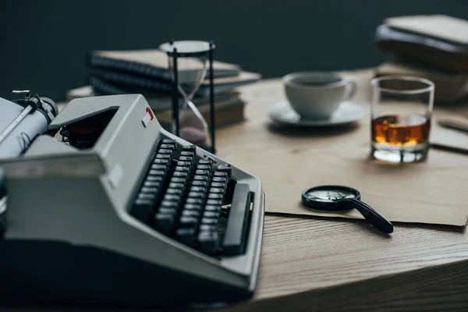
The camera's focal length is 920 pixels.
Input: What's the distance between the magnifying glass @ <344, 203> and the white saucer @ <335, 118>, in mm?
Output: Around 308 mm.
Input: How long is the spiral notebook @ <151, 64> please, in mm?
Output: Around 217 mm.
